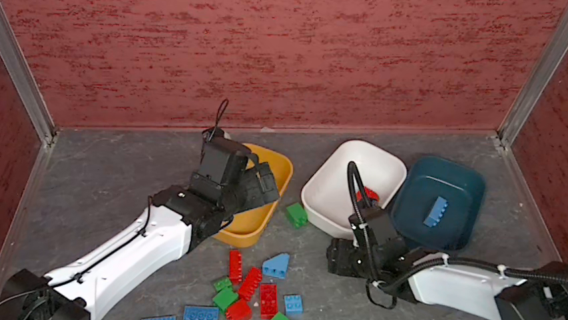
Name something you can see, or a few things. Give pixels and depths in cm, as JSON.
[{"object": "green lego near yellow bin", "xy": [296, 214], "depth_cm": 105.1}, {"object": "blue sloped lego", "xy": [278, 267], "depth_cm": 97.0}, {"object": "blue lego under pile", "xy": [196, 316], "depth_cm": 91.2}, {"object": "red lego", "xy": [269, 292], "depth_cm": 94.6}]
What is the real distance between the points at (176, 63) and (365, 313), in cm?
67.9
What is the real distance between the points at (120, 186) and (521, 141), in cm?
101.0
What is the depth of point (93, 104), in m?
1.218
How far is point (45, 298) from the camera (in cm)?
49.0
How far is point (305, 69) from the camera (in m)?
1.116
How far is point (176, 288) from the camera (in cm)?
96.9
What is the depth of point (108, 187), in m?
1.129
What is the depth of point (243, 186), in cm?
78.9
